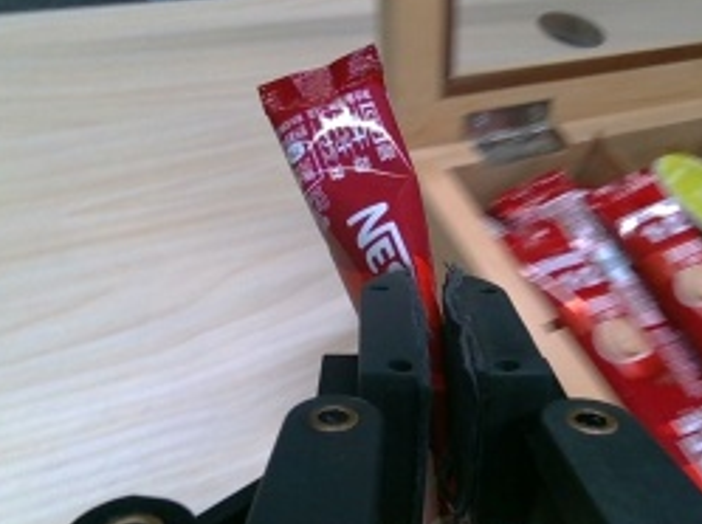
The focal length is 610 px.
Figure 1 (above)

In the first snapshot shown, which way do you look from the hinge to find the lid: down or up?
Up

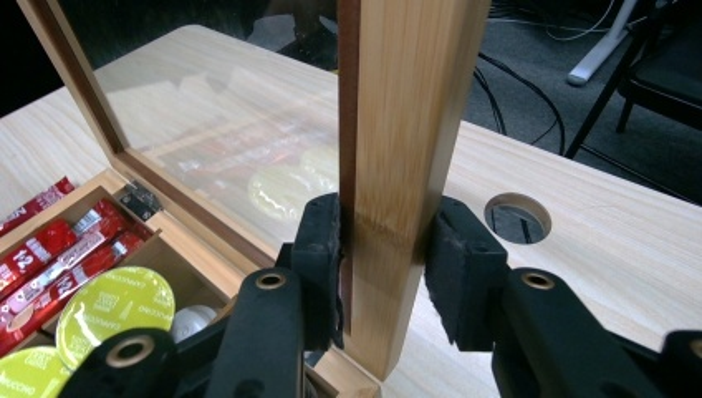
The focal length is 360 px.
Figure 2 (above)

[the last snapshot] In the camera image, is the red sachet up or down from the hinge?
Down

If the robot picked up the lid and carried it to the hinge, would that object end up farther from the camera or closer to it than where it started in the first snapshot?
Closer

